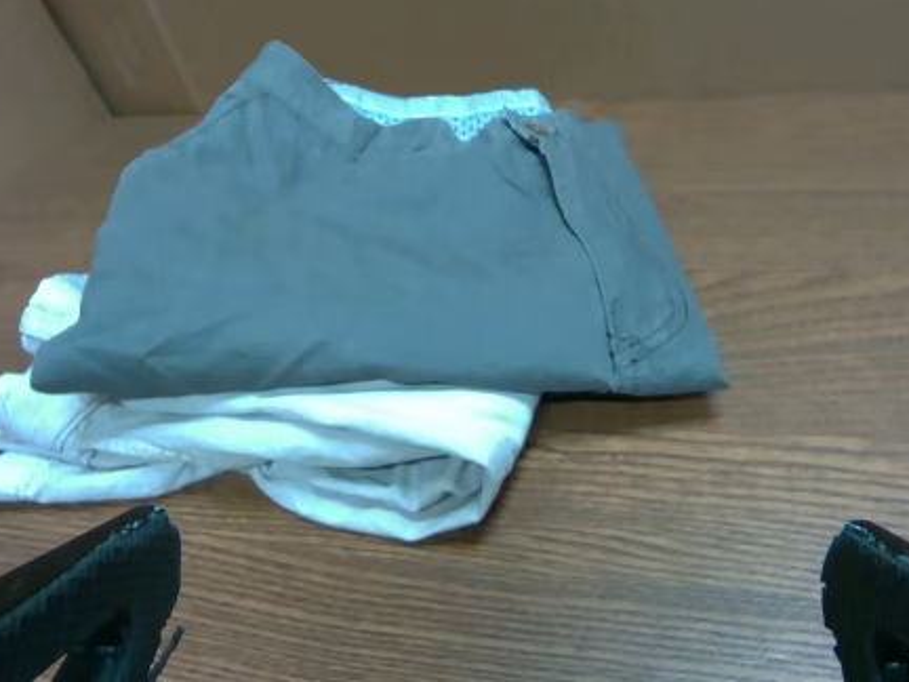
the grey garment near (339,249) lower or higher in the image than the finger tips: higher
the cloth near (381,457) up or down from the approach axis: down
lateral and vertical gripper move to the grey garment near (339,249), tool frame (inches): 3.1 to the left, 1.8 down
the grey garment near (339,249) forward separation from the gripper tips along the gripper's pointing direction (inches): 8.9
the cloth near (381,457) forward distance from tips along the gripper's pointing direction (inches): 5.5
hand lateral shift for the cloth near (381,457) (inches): 1.9 to the left
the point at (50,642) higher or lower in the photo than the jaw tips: lower
